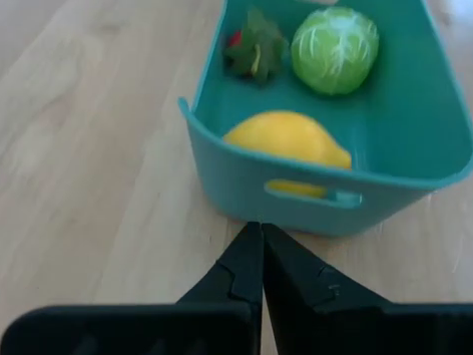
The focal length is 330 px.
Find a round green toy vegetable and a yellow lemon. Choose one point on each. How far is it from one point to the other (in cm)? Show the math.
Round green toy vegetable: at (335, 44), depth ≈ 17.4 cm
Yellow lemon: at (282, 133), depth ≈ 13.9 cm
Offset across the image ≈ 6.4 cm
Depth offset = 17.4 - 13.9 = 3.5 cm
Distance = √(offset across the image² + depth offset²) = √(6.4² + 3.5²) = 7.3 cm
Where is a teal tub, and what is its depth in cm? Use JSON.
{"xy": [399, 123], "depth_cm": 15.8}
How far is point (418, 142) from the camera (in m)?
0.14
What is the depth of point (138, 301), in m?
0.13
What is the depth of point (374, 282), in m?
0.14
